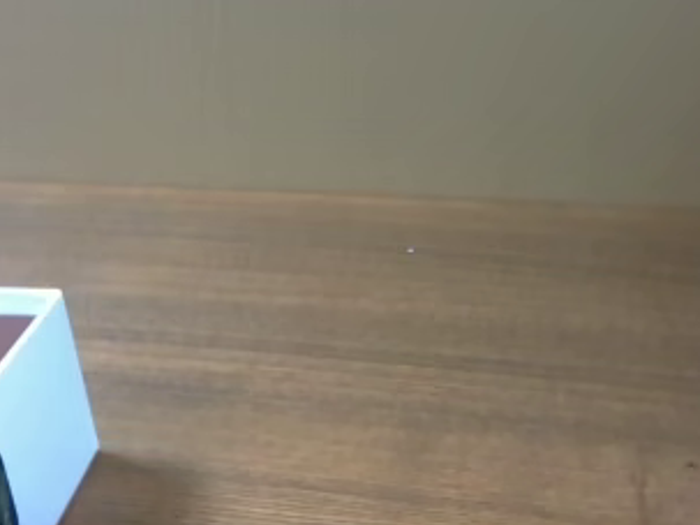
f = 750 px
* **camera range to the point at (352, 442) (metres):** 0.380
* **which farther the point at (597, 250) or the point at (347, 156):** point at (347, 156)
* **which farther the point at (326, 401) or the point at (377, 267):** point at (377, 267)
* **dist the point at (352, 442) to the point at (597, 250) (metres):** 0.262
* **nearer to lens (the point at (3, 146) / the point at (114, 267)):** point at (114, 267)
